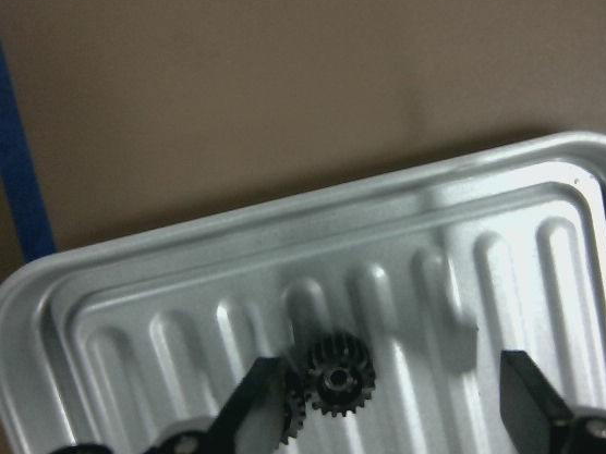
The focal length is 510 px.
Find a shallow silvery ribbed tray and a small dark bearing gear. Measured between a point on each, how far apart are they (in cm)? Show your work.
Shallow silvery ribbed tray: at (531, 246), depth ≈ 15.7 cm
Small dark bearing gear: at (340, 383), depth ≈ 15.1 cm
Offset across the image ≈ 7.1 cm
Depth offset = 15.7 - 15.1 = 0.6 cm
Distance = √(offset across the image² + depth offset²) = √(7.1² + 0.6²) = 7.1 cm
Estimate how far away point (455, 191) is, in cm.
15.4
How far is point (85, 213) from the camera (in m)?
0.152
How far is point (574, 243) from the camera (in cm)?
15.8
